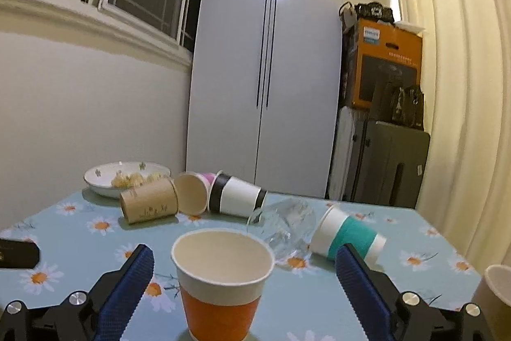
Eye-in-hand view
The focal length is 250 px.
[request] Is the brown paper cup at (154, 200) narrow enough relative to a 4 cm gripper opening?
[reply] no
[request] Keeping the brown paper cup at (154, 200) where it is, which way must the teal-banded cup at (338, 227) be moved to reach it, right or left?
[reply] left
